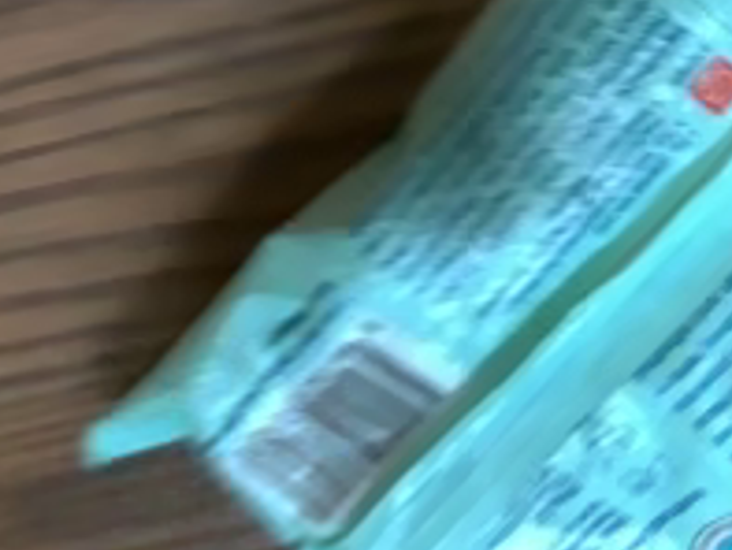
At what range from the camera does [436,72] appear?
0.435 feet

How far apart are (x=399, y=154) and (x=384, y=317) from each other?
18 millimetres

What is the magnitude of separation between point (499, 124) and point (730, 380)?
0.04 meters

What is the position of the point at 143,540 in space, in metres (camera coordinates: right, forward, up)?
(-0.029, 0.169, -0.036)

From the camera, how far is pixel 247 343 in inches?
5.52

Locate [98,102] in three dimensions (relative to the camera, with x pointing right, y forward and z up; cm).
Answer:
(-3.0, 15.1, 2.0)

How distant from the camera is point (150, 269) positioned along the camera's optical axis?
0.514 ft

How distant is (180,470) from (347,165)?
47 mm

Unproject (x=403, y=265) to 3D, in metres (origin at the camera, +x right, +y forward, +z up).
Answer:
(0.005, 0.133, 0.001)

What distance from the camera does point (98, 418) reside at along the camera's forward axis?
0.16 meters

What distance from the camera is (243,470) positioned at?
0.15m

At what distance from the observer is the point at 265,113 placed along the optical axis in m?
0.15

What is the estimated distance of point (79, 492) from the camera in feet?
0.55

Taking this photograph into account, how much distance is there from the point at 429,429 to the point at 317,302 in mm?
19

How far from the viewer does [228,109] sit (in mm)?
149

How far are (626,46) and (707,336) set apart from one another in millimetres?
33

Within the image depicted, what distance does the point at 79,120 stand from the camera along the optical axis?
0.15 metres
